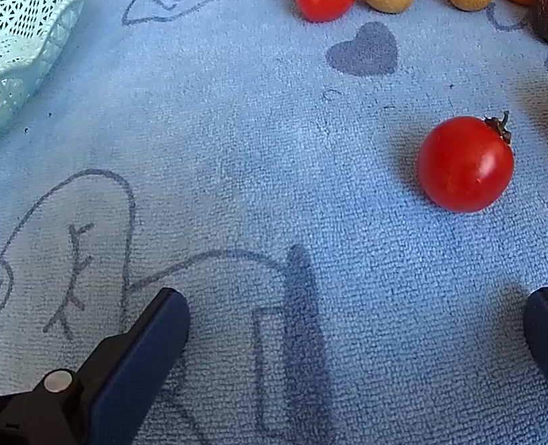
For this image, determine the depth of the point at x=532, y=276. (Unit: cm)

10.4

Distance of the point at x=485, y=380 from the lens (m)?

0.093

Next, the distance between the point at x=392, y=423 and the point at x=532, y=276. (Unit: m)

0.059

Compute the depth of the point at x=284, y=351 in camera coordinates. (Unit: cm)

10.8

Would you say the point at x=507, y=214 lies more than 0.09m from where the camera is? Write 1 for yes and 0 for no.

1

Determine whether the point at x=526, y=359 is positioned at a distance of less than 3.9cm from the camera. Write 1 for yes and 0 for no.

0

